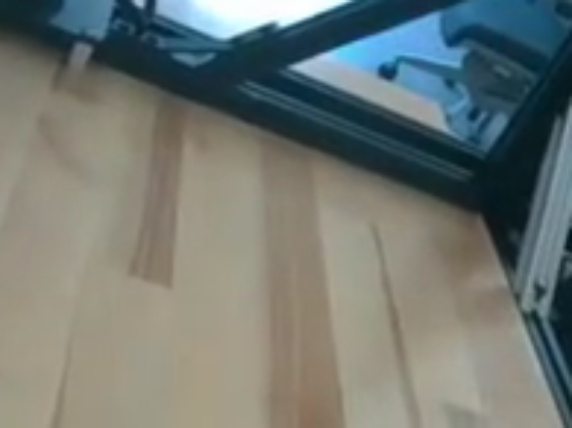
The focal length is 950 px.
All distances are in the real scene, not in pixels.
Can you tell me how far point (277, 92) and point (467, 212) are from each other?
16.2cm

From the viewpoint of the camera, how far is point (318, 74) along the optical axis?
2.461 ft

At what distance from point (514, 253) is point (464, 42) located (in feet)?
6.271

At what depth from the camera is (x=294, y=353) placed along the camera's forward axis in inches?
18.29

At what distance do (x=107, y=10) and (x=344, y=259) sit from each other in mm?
228

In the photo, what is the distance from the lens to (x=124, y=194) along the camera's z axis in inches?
20.18

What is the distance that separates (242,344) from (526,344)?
21.0cm

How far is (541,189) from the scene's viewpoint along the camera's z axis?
652mm

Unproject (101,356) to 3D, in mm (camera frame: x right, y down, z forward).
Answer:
(-80, 61, 400)

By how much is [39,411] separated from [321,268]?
22.2 centimetres

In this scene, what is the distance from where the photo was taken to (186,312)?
1.486 ft

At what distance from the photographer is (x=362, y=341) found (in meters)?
0.499

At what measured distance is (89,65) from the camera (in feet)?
2.026

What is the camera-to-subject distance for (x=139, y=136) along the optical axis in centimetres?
57.5

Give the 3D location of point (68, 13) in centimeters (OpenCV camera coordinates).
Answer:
(-13.8, -12.6, 60.9)

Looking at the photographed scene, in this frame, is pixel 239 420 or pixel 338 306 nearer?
pixel 239 420

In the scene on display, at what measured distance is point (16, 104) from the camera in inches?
21.25

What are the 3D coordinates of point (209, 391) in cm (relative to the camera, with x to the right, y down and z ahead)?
(-3.4, 7.9, 41.4)

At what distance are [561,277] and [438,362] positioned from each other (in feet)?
0.795
